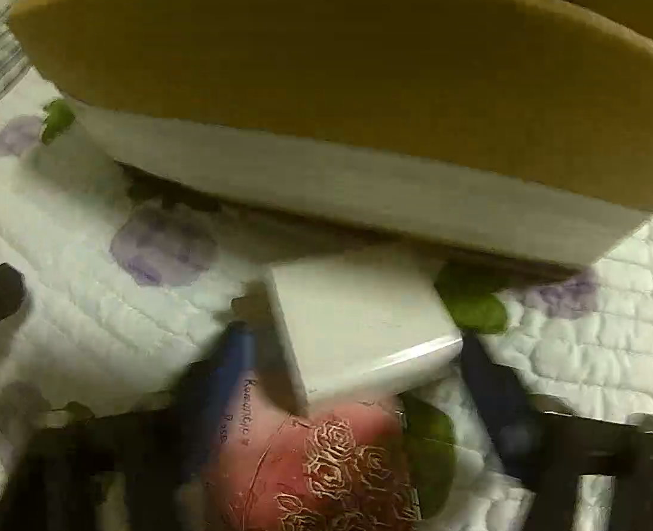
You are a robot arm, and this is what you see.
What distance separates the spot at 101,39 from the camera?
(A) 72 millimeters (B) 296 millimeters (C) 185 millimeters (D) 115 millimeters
(A)
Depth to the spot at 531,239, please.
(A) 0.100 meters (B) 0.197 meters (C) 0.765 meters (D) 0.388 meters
(A)
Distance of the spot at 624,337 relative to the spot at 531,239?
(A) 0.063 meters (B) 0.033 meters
(A)
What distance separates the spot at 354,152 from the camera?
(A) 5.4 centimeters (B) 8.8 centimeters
(B)
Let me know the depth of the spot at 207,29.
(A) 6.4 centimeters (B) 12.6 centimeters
(A)
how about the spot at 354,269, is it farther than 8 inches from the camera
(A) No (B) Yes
(A)
